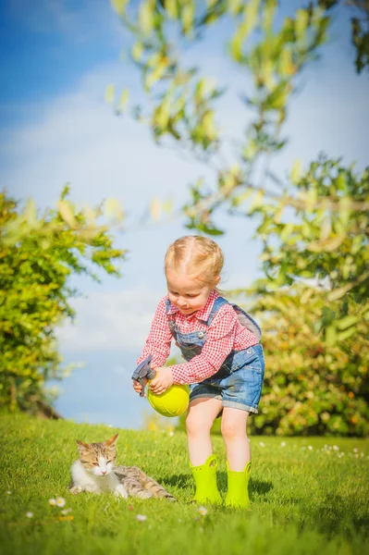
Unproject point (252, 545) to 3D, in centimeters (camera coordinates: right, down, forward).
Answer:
(33, 129, 274)

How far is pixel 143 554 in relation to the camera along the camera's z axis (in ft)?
8.57

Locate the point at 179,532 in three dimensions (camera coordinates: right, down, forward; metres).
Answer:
(-0.02, 1.30, 2.90)

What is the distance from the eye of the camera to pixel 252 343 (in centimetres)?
434

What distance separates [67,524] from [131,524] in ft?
1.16

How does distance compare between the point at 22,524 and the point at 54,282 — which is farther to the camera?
the point at 54,282

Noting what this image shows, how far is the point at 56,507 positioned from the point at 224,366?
1537mm

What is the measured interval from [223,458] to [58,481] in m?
2.54

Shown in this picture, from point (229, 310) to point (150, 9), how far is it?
2143mm

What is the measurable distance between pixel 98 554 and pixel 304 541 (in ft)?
3.38

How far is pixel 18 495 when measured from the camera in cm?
367

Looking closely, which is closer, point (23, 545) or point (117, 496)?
point (23, 545)

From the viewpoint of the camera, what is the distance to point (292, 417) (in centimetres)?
1110

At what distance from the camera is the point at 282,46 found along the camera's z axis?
2.79m

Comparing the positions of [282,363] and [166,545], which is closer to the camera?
[166,545]

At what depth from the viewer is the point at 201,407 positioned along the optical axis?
4.31m

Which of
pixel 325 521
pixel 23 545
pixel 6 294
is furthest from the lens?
pixel 6 294

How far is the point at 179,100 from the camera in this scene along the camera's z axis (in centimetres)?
293

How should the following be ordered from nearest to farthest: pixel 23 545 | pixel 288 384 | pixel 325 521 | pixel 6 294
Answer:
1. pixel 23 545
2. pixel 325 521
3. pixel 6 294
4. pixel 288 384

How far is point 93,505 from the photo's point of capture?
3.50 metres

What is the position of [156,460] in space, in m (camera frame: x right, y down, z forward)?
(-0.28, 1.87, 5.82)

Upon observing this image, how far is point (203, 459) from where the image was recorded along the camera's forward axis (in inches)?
165

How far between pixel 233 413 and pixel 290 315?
25.9 feet
